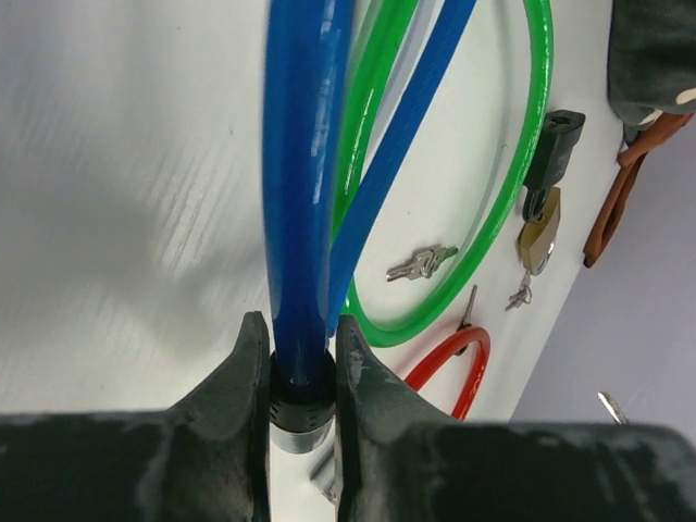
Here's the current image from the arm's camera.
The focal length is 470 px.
* **greater camera distance (the collar at (302, 383), the spot at pixel (141, 178)):** The spot at pixel (141, 178)
* **depth of the spot at pixel (92, 108):** 11.4 cm
* **distant one of the spot at pixel (401, 107), the spot at pixel (61, 209):** The spot at pixel (401, 107)
* **distance from camera to the spot at pixel (481, 333):** 40.7 cm
